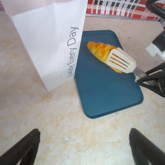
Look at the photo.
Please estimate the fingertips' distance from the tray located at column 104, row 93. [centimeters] 29.6 centimeters
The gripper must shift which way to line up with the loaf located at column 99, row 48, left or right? right
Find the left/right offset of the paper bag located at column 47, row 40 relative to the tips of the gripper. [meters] left 0.060 meters
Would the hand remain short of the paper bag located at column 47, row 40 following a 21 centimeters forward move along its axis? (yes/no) no
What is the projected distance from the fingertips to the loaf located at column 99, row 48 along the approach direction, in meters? 0.282 meters
